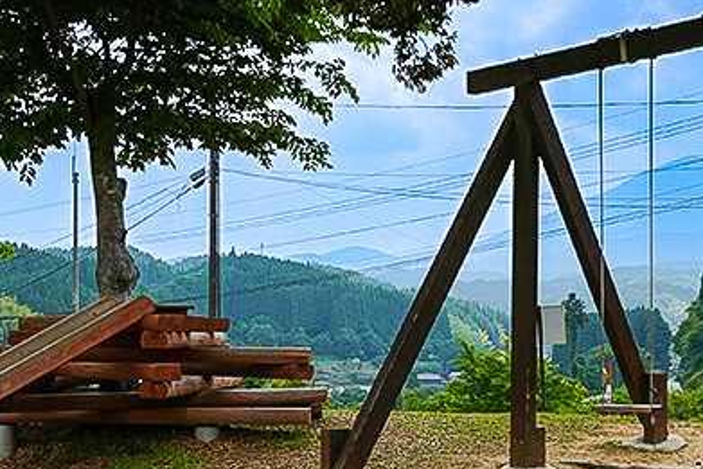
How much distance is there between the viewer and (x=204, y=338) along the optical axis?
12.1 metres

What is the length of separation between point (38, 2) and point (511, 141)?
5.37m

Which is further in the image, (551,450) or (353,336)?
(353,336)

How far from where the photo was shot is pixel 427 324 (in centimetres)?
974

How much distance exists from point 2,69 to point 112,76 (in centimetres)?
110

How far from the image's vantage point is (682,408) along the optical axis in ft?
169

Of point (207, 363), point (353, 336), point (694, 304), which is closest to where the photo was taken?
point (207, 363)

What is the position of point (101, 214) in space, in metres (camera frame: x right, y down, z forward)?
(-2.64, -0.21, 13.55)

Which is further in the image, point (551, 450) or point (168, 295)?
point (168, 295)

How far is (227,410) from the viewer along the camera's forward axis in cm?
1193

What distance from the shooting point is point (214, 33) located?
1251cm

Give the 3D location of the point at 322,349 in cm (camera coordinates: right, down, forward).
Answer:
(-165, 662, 7332)

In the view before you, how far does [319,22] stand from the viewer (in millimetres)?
13391

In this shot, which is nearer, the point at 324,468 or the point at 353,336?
the point at 324,468

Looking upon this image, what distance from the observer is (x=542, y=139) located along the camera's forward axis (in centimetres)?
1054

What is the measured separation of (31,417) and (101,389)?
4.45ft

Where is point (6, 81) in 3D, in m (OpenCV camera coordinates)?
(-3.52, -1.56, 13.08)

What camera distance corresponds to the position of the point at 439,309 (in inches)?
390

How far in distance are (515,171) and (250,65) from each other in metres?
4.15

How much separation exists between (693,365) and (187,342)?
51.6 m

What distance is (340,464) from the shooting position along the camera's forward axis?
921 cm

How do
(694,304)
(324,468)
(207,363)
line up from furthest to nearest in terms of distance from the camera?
(694,304) > (207,363) > (324,468)

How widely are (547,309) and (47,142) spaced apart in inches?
224
